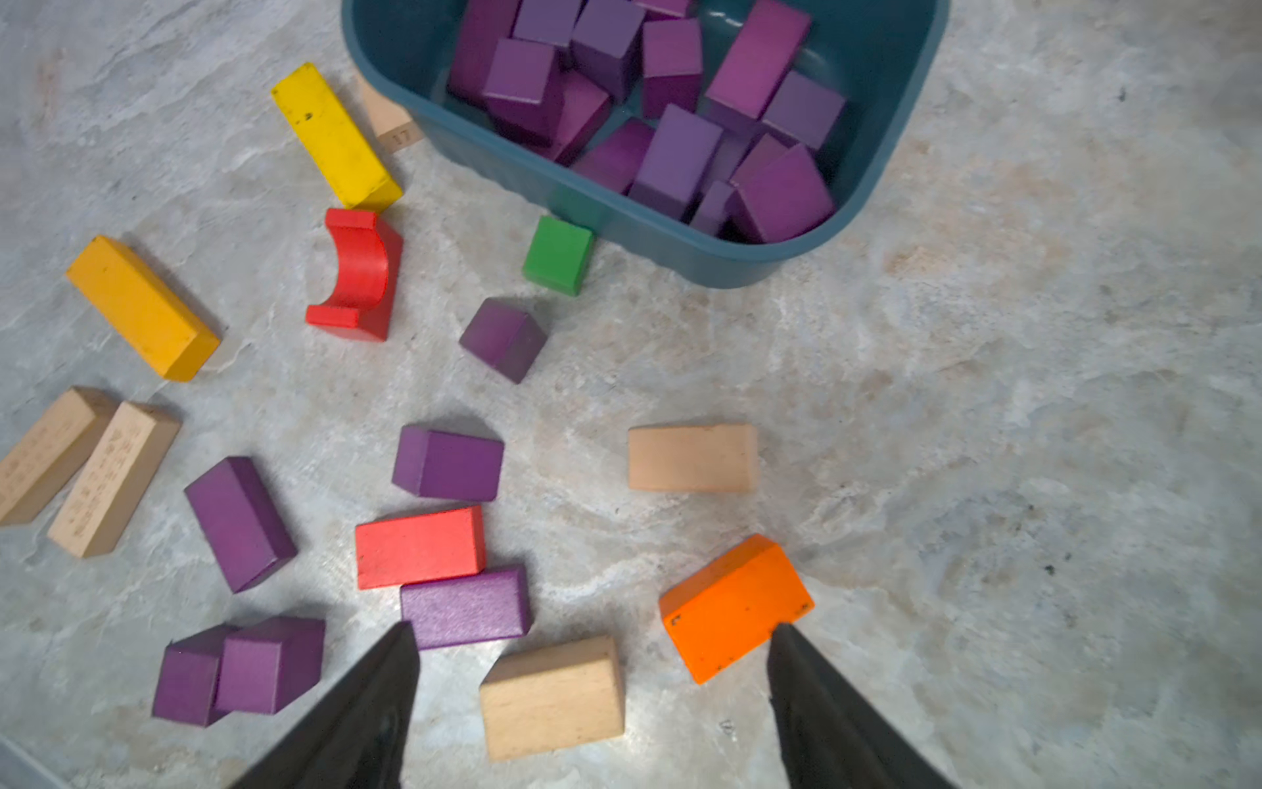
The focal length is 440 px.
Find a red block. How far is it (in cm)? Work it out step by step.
Location: (419, 547)
Edge pixels: (356, 558), (484, 538)
Apparent size = sqrt((484 - 356)^2 + (558 - 538)^2) = 130 px
Physical size ≈ 6.4 cm
Depth = focal length * physical size / apparent size = 440 * 6.4 / 130 = 21.7 cm
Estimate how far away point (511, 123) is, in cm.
23.3
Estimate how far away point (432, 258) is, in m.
0.256
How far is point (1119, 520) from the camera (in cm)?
21.6
